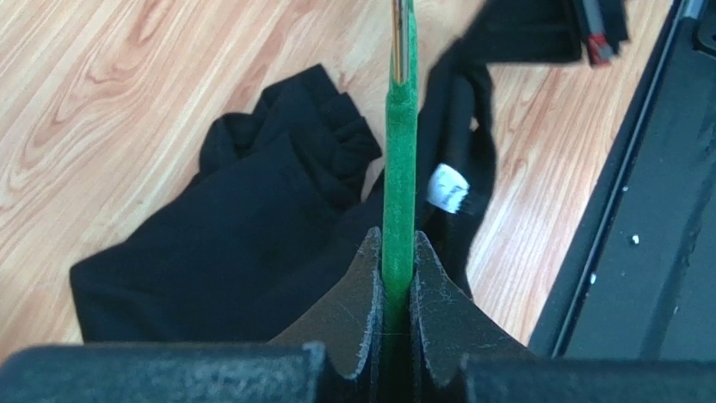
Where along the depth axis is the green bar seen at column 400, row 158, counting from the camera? 0.113 meters
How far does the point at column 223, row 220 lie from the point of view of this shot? 0.364 meters
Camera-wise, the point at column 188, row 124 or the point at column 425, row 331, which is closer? the point at column 425, row 331
